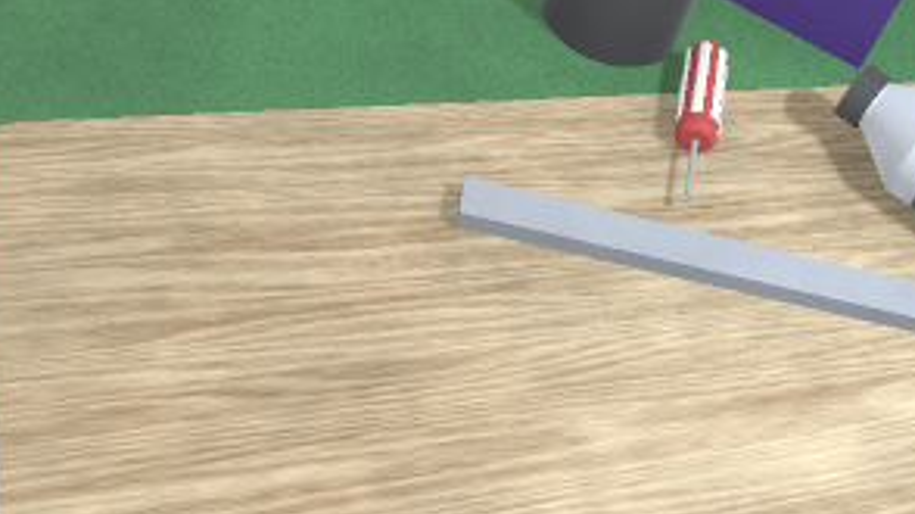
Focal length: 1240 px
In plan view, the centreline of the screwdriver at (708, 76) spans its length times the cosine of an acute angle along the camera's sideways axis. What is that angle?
77°
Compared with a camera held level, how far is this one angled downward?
51°
